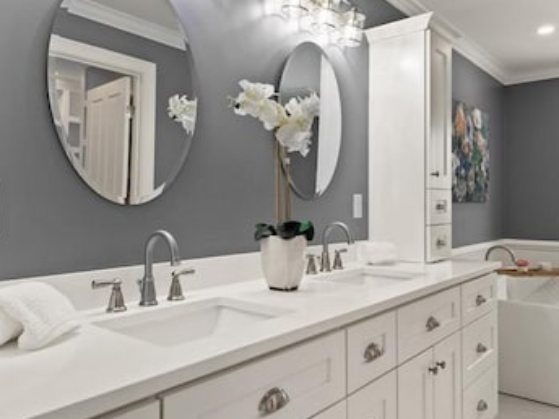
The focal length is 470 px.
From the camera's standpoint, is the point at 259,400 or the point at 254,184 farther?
the point at 254,184

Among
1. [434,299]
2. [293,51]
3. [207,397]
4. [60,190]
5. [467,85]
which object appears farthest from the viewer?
[467,85]

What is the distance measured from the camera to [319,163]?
91.7 inches

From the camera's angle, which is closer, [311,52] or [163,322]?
[163,322]

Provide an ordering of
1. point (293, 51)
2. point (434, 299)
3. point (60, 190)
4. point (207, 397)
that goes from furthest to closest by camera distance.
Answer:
point (293, 51) > point (434, 299) > point (60, 190) > point (207, 397)

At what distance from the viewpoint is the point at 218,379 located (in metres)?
0.92

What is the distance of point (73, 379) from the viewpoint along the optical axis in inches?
30.4

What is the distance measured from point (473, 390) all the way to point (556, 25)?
2871 mm

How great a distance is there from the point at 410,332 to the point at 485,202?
311 cm

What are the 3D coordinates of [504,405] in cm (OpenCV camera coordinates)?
(140, 122, 306)

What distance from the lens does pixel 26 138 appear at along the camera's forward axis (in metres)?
1.21

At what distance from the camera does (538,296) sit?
4166mm

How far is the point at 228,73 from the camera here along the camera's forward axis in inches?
70.8

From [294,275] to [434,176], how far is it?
4.30 feet

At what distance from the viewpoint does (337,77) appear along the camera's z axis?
2.45 metres

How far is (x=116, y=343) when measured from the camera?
98 cm

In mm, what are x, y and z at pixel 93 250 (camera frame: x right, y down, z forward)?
(-542, 120, 1352)

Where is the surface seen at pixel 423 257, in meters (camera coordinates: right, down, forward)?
(0.75, 0.25, 2.53)

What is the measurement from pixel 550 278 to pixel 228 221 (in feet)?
10.6

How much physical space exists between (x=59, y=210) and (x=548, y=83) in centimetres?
491

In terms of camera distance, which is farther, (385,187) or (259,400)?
(385,187)

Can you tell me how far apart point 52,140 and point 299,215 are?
3.99 ft

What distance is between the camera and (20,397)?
2.31 ft
